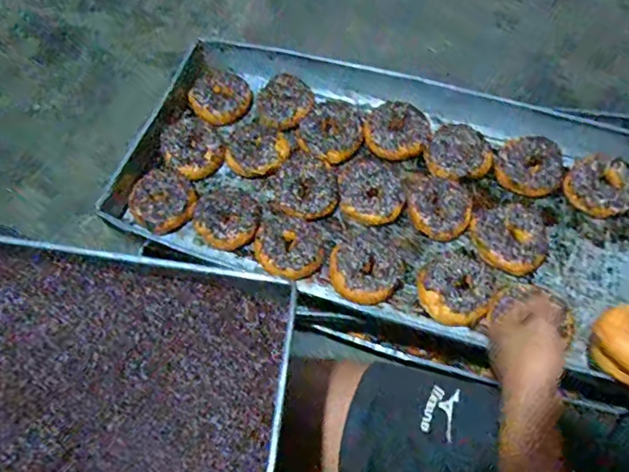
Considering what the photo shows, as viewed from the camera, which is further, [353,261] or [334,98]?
[334,98]

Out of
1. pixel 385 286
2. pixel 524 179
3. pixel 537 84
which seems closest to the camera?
pixel 385 286

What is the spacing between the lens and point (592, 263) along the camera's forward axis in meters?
0.760

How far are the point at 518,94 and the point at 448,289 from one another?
445mm

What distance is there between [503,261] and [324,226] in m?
0.255

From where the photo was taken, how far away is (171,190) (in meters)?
0.797

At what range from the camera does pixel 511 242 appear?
75.8cm

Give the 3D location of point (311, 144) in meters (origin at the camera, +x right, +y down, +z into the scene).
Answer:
(-0.005, -0.142, 0.834)

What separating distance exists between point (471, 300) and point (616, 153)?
34.6 centimetres

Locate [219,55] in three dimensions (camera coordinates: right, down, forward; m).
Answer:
(-0.161, -0.306, 0.908)

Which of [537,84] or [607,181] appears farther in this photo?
[537,84]

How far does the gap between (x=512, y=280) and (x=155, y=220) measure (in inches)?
19.98

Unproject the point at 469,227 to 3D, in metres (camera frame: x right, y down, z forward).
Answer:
(0.222, -0.012, 0.767)

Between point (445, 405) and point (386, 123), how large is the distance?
0.491 m

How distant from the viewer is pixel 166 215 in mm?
775

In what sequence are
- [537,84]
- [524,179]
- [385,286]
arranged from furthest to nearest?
1. [537,84]
2. [524,179]
3. [385,286]

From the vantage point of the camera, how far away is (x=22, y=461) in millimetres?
417

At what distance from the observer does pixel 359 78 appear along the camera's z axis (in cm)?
89.7

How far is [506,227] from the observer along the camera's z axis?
2.508 feet

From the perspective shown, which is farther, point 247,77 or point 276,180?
point 247,77

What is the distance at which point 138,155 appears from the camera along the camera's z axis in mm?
816

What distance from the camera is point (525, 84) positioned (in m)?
0.931

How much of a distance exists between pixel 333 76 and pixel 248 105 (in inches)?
5.96
